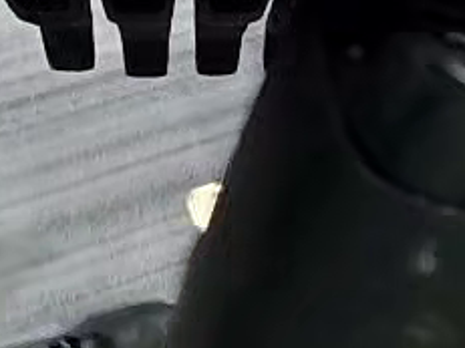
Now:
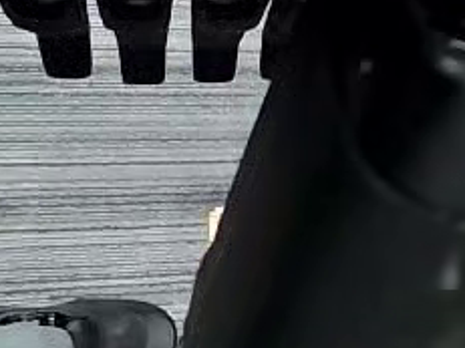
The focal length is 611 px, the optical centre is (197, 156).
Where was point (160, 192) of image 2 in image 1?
[135, 194]
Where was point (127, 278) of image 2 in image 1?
[130, 283]
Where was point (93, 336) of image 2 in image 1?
out of view
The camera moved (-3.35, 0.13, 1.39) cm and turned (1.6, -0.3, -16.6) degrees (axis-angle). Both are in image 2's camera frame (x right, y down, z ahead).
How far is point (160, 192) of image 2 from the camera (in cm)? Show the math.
Same point in image 1: (135, 194)
Lens distortion: small
With the camera's turn undone = (135, 194) rotated by (-1.6, 0.3, 16.6) degrees = (127, 192)
Shift in x = 127 - 160 = -33 px
Pixels from centre = 127 - 197 = -70 px
Depth = (focal length * move right - pixels from centre * move ahead) / shift = (611 * (-3.35) - (-70) * 1.39) / (-33) = (-2046.85 - (-97.3)) / (-33) = -1949.55 / (-33) = 59.1 cm
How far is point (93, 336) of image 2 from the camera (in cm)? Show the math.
Same point in image 1: out of view, so can't triangulate
Depth by eye: about 53.6 cm
